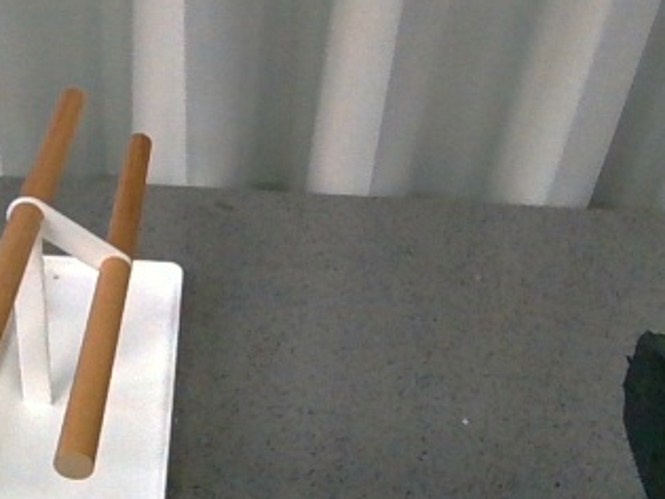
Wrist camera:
> Please report the distance between the lens and the surface at 609,11.
(A) 60.4 cm (B) 102.6 cm
(A)
> What is the depth value of the surface at 275,39?
(A) 63.5 cm (B) 111.4 cm (C) 20.6 cm (D) 36.2 cm
(A)
> Which is at less depth: the surface at 28,461 or the surface at 220,288?
(A) the surface at 220,288 (B) the surface at 28,461
(B)
> What distance separates the surface at 271,328 from the surface at 609,11?
(A) 47.2 cm (B) 69.8 cm (C) 21.5 cm (D) 31.9 cm
(D)
> how about the surface at 271,328, is it farther than 90 cm from the camera
(A) Yes (B) No
(B)
